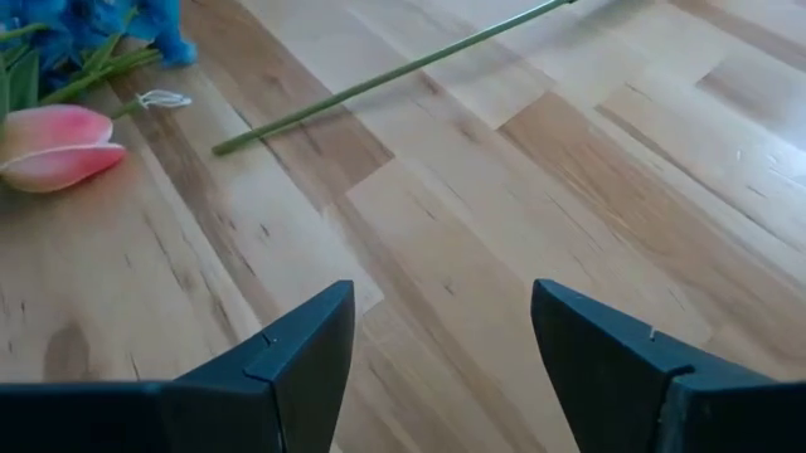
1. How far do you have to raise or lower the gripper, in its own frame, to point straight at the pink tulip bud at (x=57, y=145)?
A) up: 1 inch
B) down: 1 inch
A
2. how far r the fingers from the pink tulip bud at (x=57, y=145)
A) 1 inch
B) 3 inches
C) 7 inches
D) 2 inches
C
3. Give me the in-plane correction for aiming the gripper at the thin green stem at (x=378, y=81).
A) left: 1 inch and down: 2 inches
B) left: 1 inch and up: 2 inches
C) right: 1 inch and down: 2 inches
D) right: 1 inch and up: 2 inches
B
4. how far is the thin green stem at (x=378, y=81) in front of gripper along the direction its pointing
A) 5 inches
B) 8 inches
A
